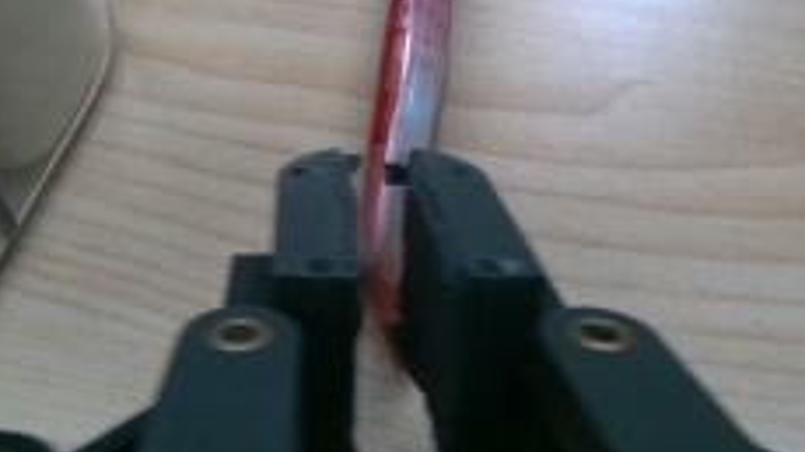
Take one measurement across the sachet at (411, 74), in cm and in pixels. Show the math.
Physical span ~ 1.5 cm
Endpoints: (381, 69), (447, 81)
Apparent span = sqrt((447 - 381)**2 + (81 - 69)**2) = 67 px
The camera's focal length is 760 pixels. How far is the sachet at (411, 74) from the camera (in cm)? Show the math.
Depth = focal length * physical span / apparent span = 760 * 1.5 / 67 = 17.0 cm
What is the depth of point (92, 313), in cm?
14.7
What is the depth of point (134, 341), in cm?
14.2
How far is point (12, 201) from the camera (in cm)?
15.3
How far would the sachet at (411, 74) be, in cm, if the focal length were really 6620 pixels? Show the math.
Depth = focal length * physical span / apparent span = 6620 * 1.5 / 67 = 148.2 cm
